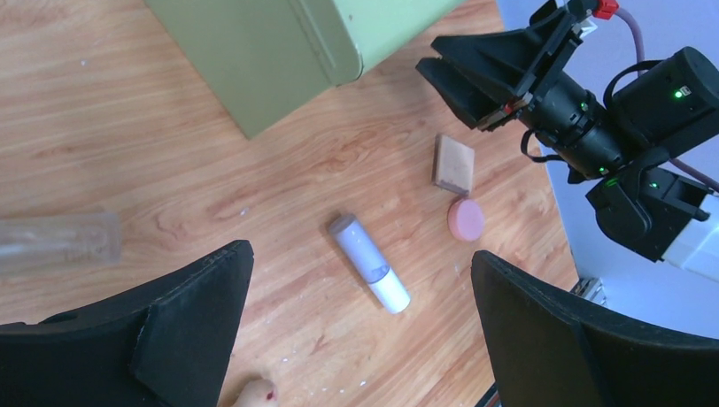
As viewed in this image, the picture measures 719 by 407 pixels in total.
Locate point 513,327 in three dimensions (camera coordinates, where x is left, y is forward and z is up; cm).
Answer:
(-4.3, 10.5, -3.5)

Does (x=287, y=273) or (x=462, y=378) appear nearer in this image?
(x=287, y=273)

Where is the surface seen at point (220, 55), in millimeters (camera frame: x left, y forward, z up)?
(105, 289, 112)

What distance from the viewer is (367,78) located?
44.4 cm

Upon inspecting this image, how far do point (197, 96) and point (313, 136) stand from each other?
4.53 inches

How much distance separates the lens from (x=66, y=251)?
0.796ft

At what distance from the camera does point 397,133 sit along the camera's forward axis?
462mm

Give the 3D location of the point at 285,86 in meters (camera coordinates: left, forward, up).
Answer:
(0.051, 0.265, 0.081)

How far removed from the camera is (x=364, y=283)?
41.3 centimetres

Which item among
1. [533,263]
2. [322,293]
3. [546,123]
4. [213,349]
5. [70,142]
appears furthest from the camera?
[533,263]

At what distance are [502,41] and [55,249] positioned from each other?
36.4cm

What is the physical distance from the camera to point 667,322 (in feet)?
2.268

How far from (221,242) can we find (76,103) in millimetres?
148

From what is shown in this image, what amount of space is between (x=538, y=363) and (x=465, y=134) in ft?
1.578

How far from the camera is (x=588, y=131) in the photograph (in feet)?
1.113

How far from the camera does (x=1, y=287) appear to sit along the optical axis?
24.6 centimetres

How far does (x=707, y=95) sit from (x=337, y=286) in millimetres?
345

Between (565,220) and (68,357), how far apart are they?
0.825 metres

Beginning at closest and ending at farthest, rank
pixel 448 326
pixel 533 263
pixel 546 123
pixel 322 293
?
pixel 546 123, pixel 322 293, pixel 448 326, pixel 533 263

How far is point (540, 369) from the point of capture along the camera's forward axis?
0.290 feet

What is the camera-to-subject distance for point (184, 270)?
110 millimetres

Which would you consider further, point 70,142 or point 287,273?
point 287,273

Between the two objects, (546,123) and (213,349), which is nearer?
(213,349)
